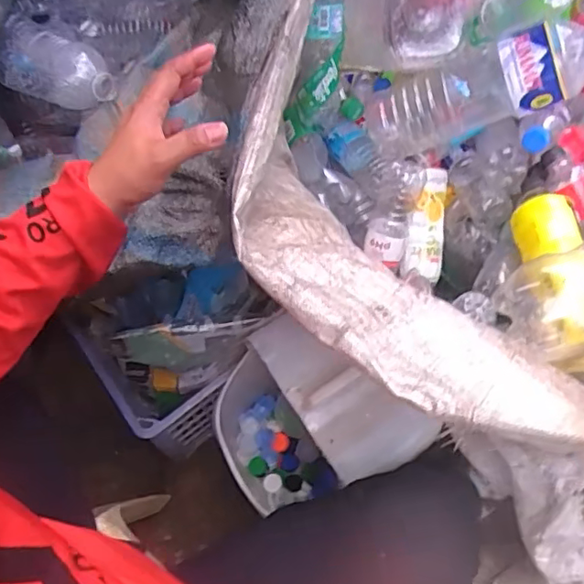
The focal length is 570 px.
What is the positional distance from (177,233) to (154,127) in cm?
18.2

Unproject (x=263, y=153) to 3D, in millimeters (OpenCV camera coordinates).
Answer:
(-26, -124, 508)

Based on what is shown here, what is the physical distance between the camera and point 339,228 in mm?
729

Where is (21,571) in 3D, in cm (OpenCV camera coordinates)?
(-12.7, 13.1, 26.4)

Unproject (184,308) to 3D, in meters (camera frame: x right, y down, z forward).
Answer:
(-0.144, 0.021, 0.759)

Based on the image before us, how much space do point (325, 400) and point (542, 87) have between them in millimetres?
470

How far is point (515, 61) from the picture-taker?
0.714 m

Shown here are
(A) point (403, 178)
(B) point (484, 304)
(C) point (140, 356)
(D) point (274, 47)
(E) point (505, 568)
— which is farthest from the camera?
(E) point (505, 568)

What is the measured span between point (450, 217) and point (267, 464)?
50.8cm

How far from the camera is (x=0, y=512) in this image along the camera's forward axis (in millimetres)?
275

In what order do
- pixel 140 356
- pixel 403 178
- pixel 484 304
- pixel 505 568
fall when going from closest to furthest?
pixel 140 356
pixel 484 304
pixel 403 178
pixel 505 568

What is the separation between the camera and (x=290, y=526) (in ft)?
1.800

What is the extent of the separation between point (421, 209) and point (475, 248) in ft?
0.343

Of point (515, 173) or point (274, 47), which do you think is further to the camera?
point (515, 173)

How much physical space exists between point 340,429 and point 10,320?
0.421 m

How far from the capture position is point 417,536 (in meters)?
0.535

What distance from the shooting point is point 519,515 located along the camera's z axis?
0.826 m

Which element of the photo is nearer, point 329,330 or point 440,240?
point 329,330

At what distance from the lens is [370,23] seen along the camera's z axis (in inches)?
32.54

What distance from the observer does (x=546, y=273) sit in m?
0.565

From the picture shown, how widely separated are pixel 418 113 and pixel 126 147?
1.791ft

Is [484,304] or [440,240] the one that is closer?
[484,304]

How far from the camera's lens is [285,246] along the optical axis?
0.567m
